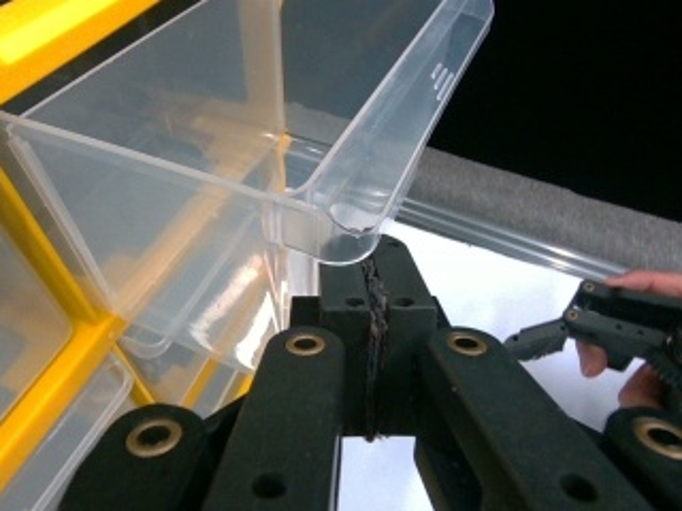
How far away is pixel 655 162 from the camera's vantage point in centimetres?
113.2

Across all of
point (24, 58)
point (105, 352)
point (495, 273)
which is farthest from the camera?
point (495, 273)

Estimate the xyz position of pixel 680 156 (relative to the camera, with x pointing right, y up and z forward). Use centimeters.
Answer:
(77.8, 22.8, 110.0)

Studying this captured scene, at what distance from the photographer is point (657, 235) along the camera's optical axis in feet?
4.101

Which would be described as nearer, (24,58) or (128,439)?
(128,439)

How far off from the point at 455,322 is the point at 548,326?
5.82 inches

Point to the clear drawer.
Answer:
(290, 137)

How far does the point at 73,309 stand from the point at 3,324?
0.023 meters

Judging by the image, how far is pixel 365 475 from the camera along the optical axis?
32.8 cm

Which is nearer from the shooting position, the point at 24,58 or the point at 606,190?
the point at 24,58

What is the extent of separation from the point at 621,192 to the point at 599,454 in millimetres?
1378

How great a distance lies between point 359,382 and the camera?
86mm

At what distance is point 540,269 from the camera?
1.505 ft

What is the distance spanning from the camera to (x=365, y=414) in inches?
3.43

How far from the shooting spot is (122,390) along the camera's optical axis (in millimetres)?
166

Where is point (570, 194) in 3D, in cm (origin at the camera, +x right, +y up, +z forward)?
(63.3, 16.9, 131.6)

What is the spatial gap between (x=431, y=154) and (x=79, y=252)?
135.7 centimetres

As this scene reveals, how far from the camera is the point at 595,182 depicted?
123.4 cm
